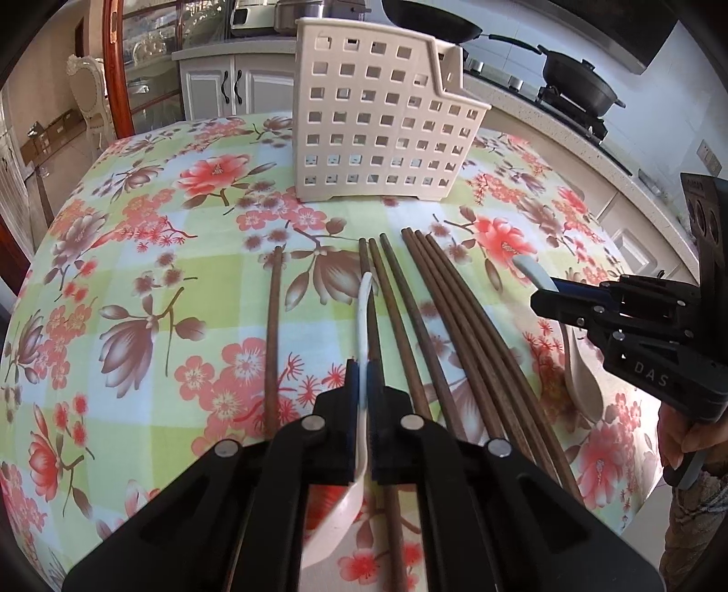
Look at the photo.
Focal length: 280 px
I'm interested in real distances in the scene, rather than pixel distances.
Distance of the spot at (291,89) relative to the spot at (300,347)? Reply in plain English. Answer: Roughly 79cm.
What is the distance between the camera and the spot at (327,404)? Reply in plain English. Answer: The camera is 9cm from the spot at (327,404).
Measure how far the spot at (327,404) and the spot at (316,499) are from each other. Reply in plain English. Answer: About 6cm.
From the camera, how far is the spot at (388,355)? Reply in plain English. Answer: I'd say 16cm.
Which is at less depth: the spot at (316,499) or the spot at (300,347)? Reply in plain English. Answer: I'd say the spot at (316,499).
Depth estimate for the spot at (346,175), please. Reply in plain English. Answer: 21cm or so.
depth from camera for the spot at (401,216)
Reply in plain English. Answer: It's roughly 23cm from the lens.
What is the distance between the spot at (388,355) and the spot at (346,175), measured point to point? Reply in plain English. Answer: roughly 14cm
